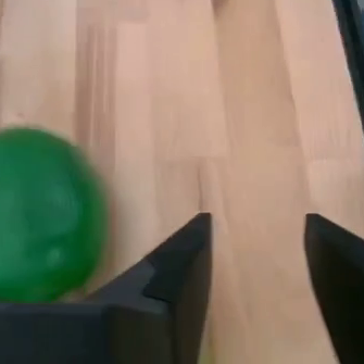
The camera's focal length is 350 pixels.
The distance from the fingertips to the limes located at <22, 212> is 10 cm.
